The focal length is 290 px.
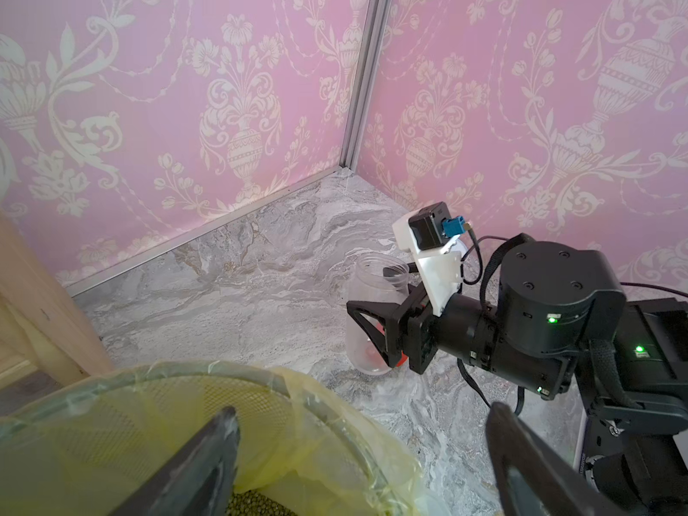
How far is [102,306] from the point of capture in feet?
1.514

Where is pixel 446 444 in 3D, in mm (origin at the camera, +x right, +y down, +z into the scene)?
(148, 250, 409)

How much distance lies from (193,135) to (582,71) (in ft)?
2.135

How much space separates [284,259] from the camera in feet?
1.890

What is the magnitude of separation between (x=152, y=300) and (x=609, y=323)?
0.564 m

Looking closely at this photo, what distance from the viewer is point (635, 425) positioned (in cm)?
19.6

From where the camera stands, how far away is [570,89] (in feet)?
1.523

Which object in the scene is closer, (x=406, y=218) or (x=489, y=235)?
(x=406, y=218)

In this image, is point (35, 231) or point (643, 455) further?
point (35, 231)

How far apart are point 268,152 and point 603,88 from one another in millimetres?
617

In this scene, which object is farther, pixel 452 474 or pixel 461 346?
pixel 452 474

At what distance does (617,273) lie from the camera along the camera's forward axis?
21.03 inches

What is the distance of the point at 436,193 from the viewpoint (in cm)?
72.9

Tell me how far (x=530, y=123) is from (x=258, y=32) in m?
0.508

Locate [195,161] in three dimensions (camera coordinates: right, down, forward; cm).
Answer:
(-25.8, -15.8, 52.5)

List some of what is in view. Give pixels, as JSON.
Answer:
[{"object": "lidless clear jar", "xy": [362, 346]}]

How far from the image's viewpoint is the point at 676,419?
0.183m

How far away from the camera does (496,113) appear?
1.827ft
